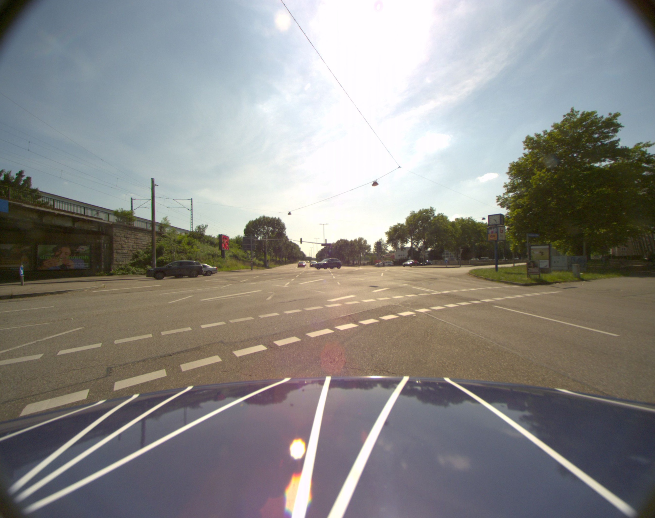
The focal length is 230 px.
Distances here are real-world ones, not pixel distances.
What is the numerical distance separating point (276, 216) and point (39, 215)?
132ft

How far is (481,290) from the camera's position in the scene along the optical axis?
37.4 ft

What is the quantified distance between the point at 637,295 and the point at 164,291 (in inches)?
862

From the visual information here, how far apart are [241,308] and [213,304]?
5.26 feet

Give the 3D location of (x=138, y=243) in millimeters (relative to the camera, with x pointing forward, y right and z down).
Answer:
(31090, -25683, -2413)

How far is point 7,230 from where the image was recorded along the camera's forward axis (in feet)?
73.9

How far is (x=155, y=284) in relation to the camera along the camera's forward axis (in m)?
15.7

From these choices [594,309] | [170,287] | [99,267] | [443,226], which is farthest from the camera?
[443,226]

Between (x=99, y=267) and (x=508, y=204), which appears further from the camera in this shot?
(x=508, y=204)

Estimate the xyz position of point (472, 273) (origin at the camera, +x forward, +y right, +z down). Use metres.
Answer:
(20.96, 13.13, 1.12)

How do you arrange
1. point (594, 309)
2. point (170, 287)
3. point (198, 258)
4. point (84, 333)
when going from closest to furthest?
point (84, 333), point (594, 309), point (170, 287), point (198, 258)

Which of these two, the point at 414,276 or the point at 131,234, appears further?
the point at 131,234

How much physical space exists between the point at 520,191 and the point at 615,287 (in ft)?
73.9

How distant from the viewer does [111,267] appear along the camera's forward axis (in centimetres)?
2699

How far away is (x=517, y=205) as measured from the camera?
28256mm

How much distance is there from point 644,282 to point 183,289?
25809 millimetres

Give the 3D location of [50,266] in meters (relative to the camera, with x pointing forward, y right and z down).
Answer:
(23.35, -28.26, 0.55)

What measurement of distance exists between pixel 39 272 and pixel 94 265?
387 cm

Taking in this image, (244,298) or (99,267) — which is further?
(99,267)

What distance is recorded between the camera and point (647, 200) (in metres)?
20.9

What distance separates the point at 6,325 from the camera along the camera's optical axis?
6133 millimetres

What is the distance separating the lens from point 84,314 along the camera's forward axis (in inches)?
288

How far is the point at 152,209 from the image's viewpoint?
2759 centimetres
